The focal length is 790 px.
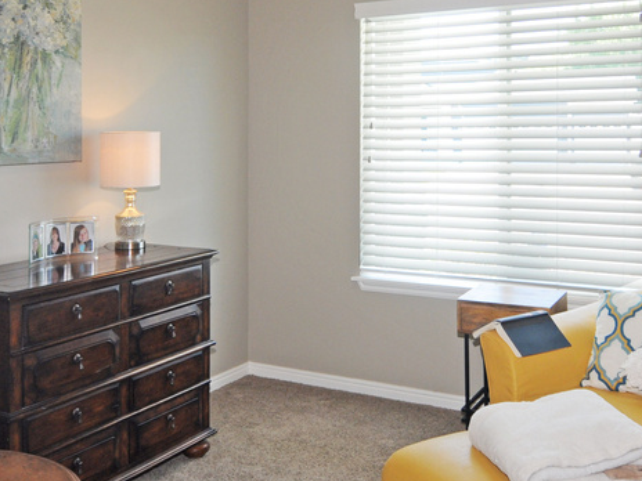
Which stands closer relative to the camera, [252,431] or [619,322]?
[619,322]

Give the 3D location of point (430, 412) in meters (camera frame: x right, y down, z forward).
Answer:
(0.58, 0.89, 4.22)

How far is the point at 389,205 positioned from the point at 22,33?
206 cm

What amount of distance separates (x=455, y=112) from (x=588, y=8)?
85 centimetres

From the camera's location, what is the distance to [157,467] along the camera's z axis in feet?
11.7

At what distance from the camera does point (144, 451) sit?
3449mm

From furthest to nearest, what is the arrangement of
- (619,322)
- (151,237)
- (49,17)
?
(151,237)
(49,17)
(619,322)

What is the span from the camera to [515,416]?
247 centimetres

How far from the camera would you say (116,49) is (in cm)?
395

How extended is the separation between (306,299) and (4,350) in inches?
82.9

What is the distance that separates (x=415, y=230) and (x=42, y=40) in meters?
2.11

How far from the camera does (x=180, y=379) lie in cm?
360

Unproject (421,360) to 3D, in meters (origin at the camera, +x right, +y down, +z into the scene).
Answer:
(0.55, 0.64, 4.35)

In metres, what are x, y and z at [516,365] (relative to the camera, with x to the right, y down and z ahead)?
(0.73, 0.46, 2.94)

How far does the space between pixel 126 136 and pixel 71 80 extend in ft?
1.32

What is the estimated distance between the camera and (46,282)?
300 centimetres

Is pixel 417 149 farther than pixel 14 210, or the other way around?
pixel 417 149

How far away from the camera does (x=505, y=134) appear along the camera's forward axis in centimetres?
401

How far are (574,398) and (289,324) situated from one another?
96.7 inches

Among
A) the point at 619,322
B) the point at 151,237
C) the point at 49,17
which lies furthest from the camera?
the point at 151,237

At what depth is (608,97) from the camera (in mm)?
3683

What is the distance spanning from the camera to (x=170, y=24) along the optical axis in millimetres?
4247

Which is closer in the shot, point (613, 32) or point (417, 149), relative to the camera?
point (613, 32)
